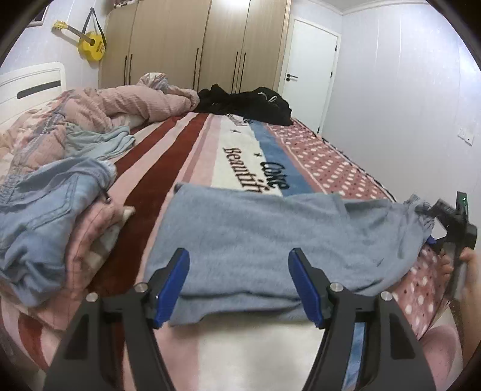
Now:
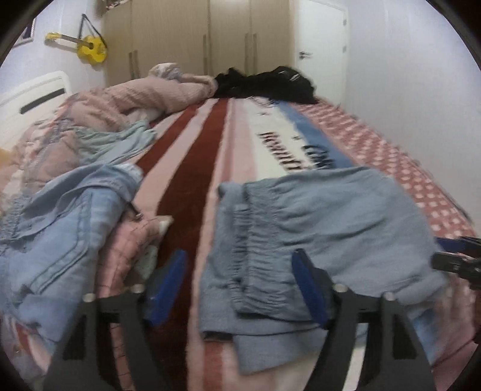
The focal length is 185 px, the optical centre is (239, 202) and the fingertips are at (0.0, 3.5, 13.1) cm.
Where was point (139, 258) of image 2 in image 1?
[105, 232]
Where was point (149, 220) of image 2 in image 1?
[116, 204]
